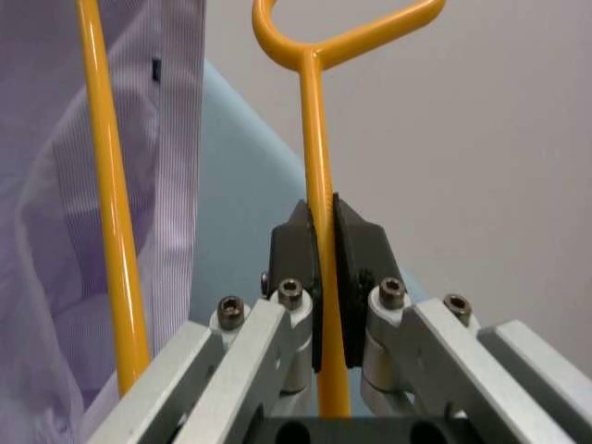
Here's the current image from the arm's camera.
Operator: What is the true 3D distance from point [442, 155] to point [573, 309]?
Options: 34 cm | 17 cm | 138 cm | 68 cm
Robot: 34 cm
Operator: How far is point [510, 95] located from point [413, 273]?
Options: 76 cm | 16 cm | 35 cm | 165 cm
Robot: 35 cm
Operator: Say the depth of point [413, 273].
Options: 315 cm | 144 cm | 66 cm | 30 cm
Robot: 66 cm
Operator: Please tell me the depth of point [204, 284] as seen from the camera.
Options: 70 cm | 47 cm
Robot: 70 cm
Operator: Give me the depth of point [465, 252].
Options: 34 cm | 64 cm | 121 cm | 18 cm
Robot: 64 cm
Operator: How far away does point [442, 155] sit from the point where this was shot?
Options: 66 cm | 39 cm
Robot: 66 cm
